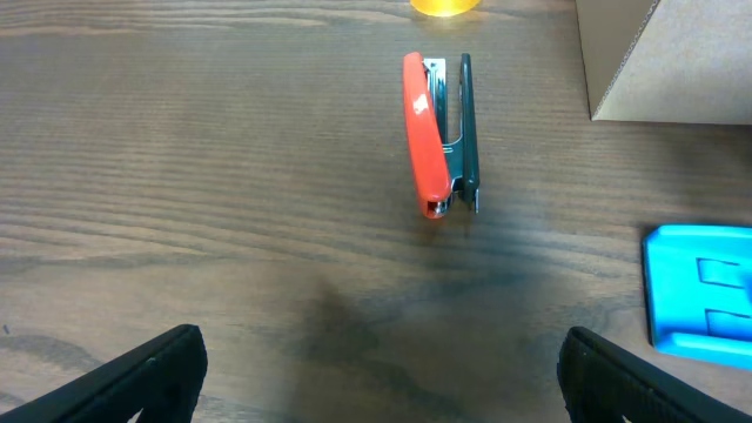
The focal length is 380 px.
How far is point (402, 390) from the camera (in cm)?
16.1
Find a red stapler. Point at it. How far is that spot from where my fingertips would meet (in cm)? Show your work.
Where the fingertips would meet: at (374, 347), depth ≈ 9.5 cm
Red stapler: at (444, 159), depth ≈ 18.3 cm
Ahead = object depth − fingertip depth = 18.3 − 9.5 = 8.8 cm
Right of the fingertips ≈ 3.3 cm
Down from the fingertips ≈ -5.9 cm
Total distance = √(ahead² + right² + down²) = √(8.8² + 3.3² + (-5.9)²) = 11.1 cm
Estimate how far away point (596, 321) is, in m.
0.165
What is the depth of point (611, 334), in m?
0.161
